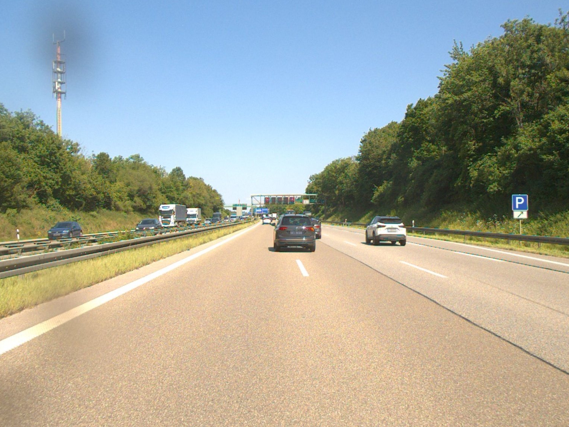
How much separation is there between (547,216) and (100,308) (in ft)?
116

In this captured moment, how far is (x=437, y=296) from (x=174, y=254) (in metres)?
13.7

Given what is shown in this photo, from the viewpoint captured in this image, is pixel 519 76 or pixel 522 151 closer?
pixel 522 151

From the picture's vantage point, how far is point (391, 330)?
27.2 feet

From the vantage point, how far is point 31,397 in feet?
16.7

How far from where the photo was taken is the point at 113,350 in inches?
268

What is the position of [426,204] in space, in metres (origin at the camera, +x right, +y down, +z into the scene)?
(16.92, -1.00, 72.11)

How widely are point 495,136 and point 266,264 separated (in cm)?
4579

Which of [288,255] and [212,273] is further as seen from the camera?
[288,255]

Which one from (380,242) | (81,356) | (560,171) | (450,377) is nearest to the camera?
(450,377)

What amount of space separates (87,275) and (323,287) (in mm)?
5107

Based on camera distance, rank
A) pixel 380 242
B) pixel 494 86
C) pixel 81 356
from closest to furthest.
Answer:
pixel 81 356, pixel 380 242, pixel 494 86

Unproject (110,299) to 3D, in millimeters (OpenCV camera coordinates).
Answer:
(-3133, 1477, 10887)

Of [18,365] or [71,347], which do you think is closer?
[18,365]

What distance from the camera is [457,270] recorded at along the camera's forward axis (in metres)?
17.8

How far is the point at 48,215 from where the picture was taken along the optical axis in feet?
254

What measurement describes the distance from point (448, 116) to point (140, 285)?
174 feet

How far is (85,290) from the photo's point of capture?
1226 centimetres

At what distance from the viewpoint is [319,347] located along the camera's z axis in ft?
23.4

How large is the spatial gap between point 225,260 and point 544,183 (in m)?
32.3

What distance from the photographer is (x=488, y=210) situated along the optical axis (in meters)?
53.0

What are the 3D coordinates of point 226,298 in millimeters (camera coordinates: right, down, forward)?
(-1093, 1515, 11342)

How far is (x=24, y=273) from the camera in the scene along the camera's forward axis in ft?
36.2
